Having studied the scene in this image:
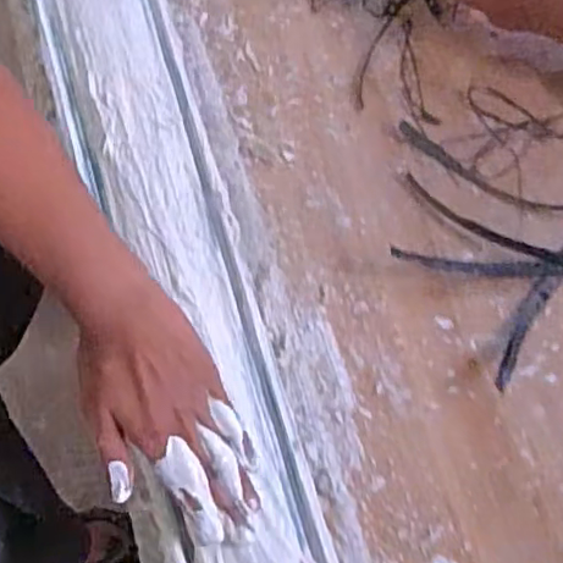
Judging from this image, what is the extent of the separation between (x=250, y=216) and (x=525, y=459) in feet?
1.010

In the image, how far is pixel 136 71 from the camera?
0.615 metres

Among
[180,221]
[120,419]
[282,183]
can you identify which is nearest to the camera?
[120,419]

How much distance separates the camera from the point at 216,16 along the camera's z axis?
2.265 feet

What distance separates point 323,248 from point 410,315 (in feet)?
0.314

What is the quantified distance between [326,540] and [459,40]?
0.462m

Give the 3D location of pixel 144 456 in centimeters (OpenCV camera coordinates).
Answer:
(-9.4, 12.0, 50.7)

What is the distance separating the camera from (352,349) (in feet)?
2.020

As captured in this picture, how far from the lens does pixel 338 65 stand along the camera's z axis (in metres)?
0.677

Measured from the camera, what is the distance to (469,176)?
0.656 metres

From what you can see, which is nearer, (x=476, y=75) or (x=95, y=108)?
(x=95, y=108)

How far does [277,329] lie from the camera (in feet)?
2.023

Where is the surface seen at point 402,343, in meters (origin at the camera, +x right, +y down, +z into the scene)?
(0.102, 0.052, 0.614)

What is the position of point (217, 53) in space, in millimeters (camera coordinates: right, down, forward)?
(-59, -214, 684)

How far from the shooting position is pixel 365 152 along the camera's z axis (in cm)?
65.8

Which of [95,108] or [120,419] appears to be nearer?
[120,419]

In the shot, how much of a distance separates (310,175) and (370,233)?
0.247 ft

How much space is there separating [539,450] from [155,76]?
44.3 centimetres

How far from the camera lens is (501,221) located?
25.22 inches

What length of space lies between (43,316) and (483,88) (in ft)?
3.030

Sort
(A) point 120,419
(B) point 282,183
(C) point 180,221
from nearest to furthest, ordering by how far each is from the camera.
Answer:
(A) point 120,419 → (C) point 180,221 → (B) point 282,183

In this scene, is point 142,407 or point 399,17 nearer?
point 142,407

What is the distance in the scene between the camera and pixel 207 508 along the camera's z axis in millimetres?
506
